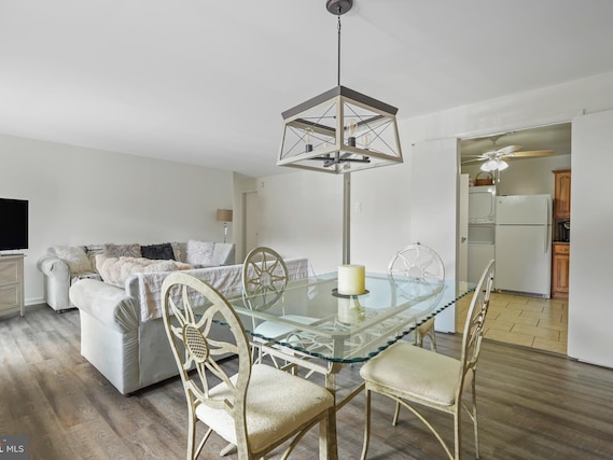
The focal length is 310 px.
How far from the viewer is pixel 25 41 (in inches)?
77.6

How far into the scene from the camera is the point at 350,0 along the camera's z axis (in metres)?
1.63

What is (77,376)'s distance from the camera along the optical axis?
2.19 meters

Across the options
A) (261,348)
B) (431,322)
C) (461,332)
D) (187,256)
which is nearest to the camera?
(261,348)

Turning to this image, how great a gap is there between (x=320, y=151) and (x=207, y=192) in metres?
5.22

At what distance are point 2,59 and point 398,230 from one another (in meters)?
3.88

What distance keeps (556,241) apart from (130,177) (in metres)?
6.87

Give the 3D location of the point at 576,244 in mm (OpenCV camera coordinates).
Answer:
(2213, 114, 2584)

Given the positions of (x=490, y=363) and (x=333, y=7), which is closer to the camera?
(x=333, y=7)

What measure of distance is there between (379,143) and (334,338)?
322cm

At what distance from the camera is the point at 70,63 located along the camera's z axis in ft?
7.33

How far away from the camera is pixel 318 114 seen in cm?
321

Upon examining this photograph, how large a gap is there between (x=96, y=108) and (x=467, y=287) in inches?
149

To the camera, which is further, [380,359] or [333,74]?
[333,74]

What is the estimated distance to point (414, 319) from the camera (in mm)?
1496

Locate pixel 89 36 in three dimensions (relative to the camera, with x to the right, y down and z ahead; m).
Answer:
(-1.39, -1.24, 1.93)

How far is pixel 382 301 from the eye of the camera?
1.82 m

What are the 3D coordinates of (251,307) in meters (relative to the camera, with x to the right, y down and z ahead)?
(-0.31, 0.43, 1.70)

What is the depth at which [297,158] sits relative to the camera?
5.36 feet

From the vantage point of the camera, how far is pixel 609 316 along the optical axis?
2447mm

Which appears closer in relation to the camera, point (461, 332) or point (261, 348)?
point (261, 348)

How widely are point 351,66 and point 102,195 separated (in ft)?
14.4

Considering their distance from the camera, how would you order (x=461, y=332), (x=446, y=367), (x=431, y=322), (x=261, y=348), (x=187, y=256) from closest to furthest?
1. (x=446, y=367)
2. (x=261, y=348)
3. (x=431, y=322)
4. (x=461, y=332)
5. (x=187, y=256)
